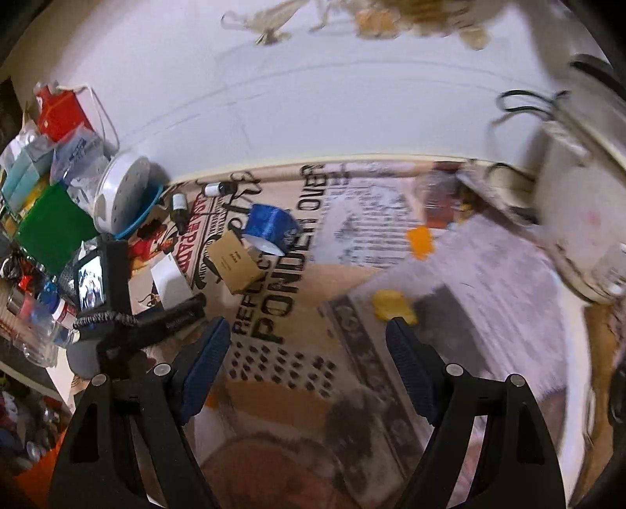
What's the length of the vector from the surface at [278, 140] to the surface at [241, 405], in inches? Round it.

approx. 15 inches

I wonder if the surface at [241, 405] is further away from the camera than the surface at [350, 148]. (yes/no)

no

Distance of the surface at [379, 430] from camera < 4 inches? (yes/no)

no

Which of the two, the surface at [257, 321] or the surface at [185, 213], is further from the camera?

the surface at [185, 213]

